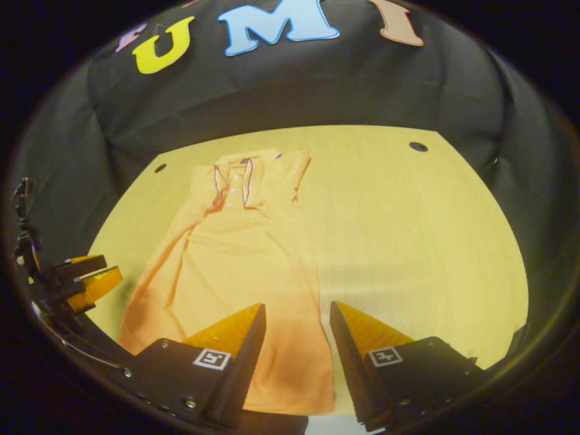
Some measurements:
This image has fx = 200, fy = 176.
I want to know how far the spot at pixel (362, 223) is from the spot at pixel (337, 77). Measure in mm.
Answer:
544 millimeters
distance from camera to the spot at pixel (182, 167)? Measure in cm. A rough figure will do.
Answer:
58 centimeters
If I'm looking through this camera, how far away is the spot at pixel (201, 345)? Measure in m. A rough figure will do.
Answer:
0.07 meters
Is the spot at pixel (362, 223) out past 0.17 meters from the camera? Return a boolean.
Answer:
true
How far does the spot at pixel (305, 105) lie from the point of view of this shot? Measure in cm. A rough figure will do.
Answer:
56 centimeters
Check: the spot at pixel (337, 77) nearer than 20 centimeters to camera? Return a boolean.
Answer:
false
